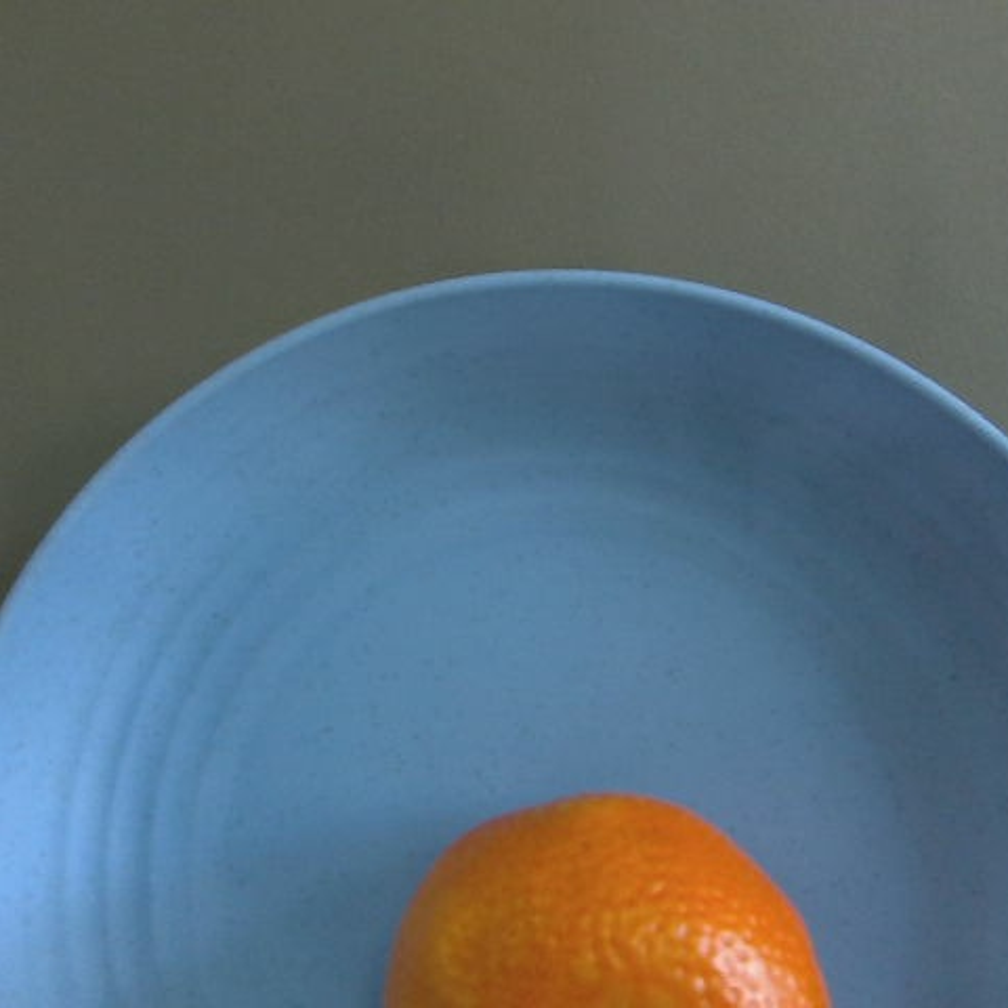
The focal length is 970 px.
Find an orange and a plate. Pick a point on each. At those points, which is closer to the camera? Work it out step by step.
Orange: pixel (612, 901), depth ~ 14.0 cm
Plate: pixel (494, 544), depth ~ 19.7 cm
Depths: 14.0 < 19.7
Answer: orange
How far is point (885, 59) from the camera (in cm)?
20.0
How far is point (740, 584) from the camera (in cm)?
19.1
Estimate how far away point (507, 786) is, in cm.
19.4
